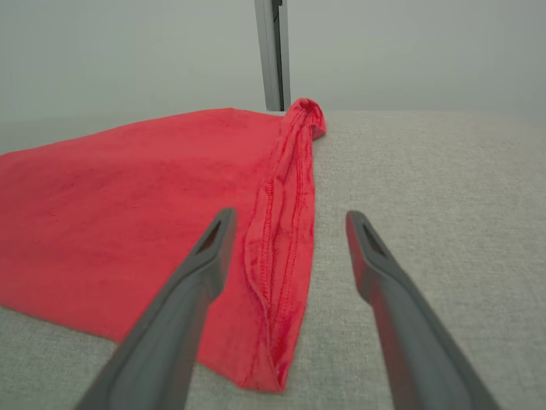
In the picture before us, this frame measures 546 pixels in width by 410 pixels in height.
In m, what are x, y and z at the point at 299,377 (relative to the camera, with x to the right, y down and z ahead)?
(0.014, 0.088, 0.142)

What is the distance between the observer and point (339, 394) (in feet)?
0.443

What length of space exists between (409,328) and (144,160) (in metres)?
0.240

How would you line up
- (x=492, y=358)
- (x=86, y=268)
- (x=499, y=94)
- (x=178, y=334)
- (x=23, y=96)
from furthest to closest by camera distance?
(x=23, y=96)
(x=499, y=94)
(x=86, y=268)
(x=492, y=358)
(x=178, y=334)

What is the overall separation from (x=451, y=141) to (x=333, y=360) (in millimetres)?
275

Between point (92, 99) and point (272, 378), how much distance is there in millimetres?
877

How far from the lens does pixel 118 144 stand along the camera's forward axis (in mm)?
263

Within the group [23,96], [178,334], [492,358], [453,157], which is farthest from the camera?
[23,96]

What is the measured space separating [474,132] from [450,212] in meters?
0.172

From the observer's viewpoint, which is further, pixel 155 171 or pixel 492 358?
pixel 155 171

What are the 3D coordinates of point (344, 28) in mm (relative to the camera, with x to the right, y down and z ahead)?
(148, -364, 557)

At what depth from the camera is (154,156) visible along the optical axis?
0.251 meters

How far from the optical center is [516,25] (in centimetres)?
48.9

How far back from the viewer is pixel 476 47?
528 millimetres

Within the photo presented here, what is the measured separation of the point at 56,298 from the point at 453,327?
243 mm

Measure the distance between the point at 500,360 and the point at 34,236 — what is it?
1.014 feet

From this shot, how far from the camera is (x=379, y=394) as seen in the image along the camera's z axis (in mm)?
132

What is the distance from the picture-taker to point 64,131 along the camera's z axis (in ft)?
1.333

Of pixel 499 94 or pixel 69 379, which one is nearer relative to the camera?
pixel 69 379

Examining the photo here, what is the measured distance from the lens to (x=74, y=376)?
0.507ft

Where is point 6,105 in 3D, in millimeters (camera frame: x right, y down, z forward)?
(-778, -291, 831)

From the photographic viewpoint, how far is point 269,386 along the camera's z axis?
0.135 metres

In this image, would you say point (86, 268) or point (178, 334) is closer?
point (178, 334)
